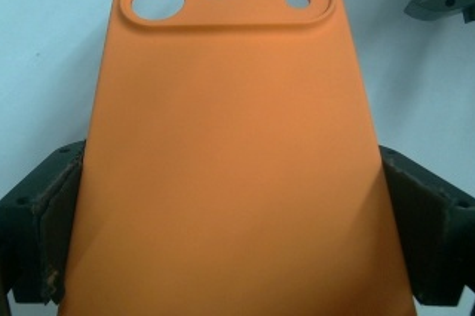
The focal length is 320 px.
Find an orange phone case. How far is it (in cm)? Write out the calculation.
Location: (235, 217)
Opposite edges: (89, 136), (374, 138)
Span in pixels = √((374 − 89)² + (138 − 136)²) = 285 px
True span ≈ 6.9 cm
Distance = focal length × true span ÷ span in pixels = 320 × 6.9 ÷ 285 = 7.7 cm
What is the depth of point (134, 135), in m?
0.078
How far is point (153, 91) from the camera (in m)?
0.081
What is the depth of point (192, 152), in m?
0.076
